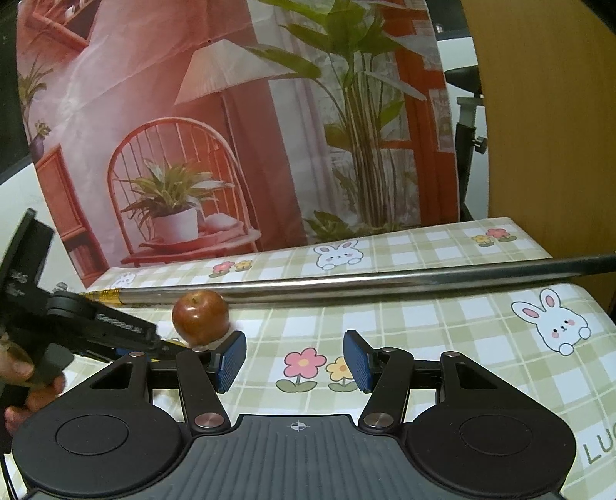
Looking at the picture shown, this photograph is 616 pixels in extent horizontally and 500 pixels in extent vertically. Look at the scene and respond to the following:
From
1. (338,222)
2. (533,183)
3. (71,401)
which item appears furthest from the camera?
(338,222)

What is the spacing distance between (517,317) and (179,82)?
29.77 inches

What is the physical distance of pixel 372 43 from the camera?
453 mm

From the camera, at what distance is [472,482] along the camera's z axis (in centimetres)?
3.2

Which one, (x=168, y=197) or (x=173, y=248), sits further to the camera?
(x=173, y=248)

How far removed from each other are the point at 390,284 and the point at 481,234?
0.717 feet

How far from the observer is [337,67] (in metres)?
0.493

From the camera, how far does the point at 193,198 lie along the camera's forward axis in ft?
2.239

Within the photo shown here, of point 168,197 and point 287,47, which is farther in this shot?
point 168,197

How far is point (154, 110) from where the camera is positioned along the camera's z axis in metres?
0.563

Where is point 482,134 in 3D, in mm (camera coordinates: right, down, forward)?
(560, -407, 662)

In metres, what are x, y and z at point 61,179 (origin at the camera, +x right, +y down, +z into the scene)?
(-0.748, -0.289, 0.658)

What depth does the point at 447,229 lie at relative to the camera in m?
0.432

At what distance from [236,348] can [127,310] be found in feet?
1.350

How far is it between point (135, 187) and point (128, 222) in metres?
0.120

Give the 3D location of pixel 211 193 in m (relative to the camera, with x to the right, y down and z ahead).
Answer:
(-0.206, -0.188, 0.672)

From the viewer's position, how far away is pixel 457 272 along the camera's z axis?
28.6cm

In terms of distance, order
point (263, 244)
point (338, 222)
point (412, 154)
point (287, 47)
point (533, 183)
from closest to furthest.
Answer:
point (533, 183) → point (287, 47) → point (412, 154) → point (338, 222) → point (263, 244)

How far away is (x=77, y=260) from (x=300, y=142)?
852mm

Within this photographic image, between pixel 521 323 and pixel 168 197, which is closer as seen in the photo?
pixel 521 323

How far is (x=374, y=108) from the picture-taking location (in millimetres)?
529

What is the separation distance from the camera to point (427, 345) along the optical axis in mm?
246

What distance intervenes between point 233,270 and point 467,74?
816mm
